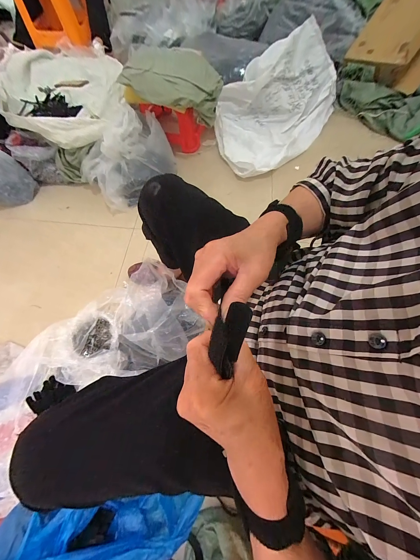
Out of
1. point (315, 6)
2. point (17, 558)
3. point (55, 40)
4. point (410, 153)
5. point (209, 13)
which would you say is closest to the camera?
point (410, 153)

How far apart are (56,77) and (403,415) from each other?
178.4cm

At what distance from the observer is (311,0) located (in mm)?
1054

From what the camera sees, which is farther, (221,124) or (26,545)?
(221,124)

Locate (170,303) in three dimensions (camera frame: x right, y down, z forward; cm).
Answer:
(-13.0, 7.6, 72.9)

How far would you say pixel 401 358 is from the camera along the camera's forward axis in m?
0.155

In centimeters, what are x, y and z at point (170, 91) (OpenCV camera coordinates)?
(-16.0, -75.7, 88.7)

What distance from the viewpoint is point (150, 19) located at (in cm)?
136.3

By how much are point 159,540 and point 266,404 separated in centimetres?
65.1

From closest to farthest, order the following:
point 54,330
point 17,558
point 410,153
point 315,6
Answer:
1. point 410,153
2. point 17,558
3. point 54,330
4. point 315,6

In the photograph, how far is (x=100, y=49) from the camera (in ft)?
4.814

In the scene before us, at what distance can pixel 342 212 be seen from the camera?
27.8 cm

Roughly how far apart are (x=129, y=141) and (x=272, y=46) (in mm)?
817

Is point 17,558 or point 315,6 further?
point 315,6

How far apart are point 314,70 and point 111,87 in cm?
106.3

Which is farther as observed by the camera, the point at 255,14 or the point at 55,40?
the point at 55,40

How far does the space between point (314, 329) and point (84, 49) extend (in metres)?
2.165

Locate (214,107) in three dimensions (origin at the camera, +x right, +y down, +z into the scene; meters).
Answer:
(0.020, -0.791, 1.010)

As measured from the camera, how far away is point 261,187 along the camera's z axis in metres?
1.089

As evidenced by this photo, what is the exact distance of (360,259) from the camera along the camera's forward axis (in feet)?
0.730

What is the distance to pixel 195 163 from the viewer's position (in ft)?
3.701

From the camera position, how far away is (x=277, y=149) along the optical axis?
1.116m

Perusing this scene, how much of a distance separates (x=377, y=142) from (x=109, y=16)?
2136mm
